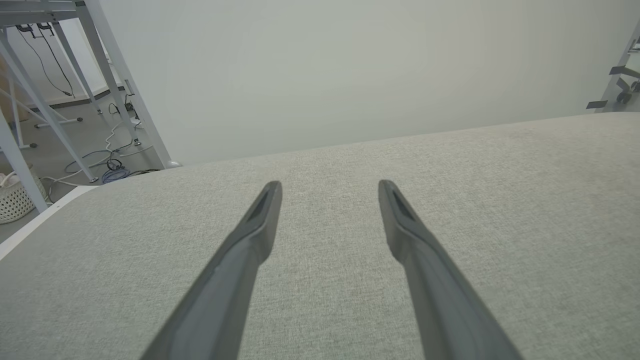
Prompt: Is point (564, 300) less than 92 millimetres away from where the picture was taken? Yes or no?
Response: No

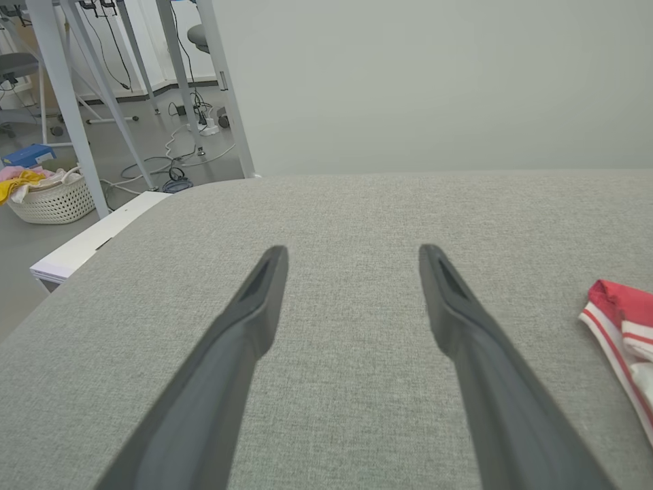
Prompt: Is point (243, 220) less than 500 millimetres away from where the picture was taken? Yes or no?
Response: Yes

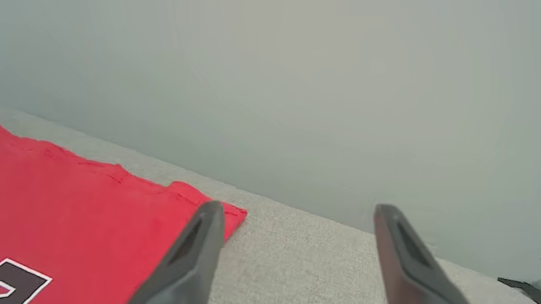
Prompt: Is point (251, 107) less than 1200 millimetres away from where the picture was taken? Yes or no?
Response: Yes

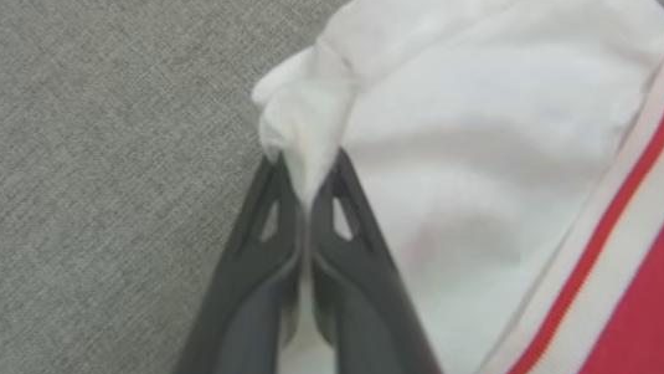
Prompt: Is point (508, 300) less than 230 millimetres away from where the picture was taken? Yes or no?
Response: Yes

